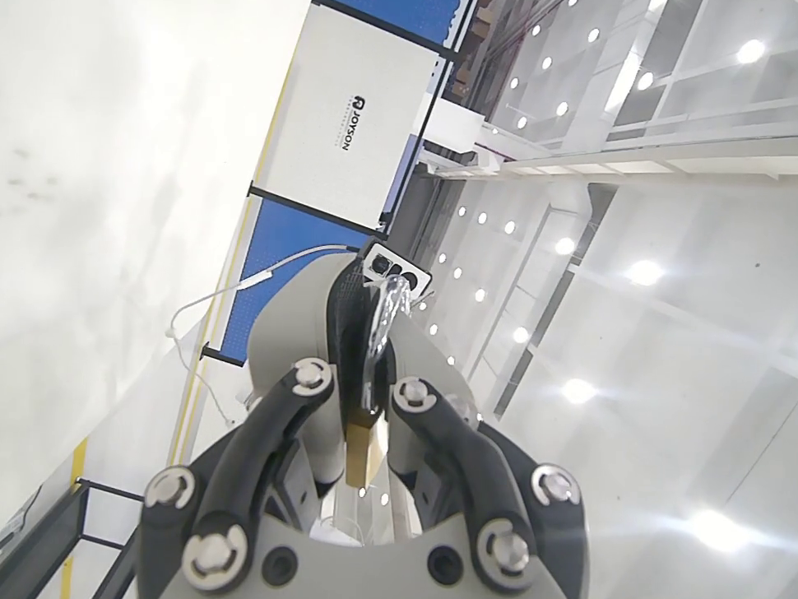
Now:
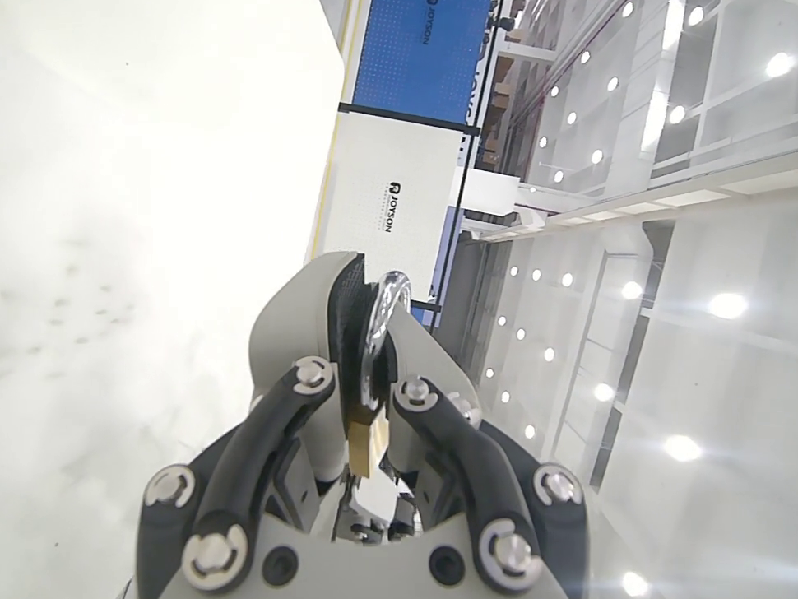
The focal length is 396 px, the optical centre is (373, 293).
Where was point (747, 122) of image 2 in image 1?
[707, 102]
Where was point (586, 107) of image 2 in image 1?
[563, 54]
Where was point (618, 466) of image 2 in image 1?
[520, 401]
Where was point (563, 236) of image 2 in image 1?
[514, 184]
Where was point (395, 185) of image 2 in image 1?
[359, 100]
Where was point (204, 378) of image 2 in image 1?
[137, 277]
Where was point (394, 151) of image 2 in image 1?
[363, 62]
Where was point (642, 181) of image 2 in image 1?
[597, 142]
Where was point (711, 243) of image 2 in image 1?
[644, 214]
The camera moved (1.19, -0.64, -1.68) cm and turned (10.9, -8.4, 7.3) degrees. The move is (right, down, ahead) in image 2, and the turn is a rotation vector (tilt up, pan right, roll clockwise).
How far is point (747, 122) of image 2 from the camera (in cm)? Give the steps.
Same point in image 1: (707, 102)
Lens distortion: too large to triangulate
Estimated depth ≈ 342.6 cm
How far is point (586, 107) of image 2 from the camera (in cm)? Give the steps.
Same point in image 1: (563, 54)
Lens distortion: small
Without the rotation = (563, 54) rotated by (-10.9, 8.4, -7.3) degrees = (589, 109)
Shift in x = 589 - 586 = 3 px, too small to triangulate
Estimated depth ≈ 541.2 cm
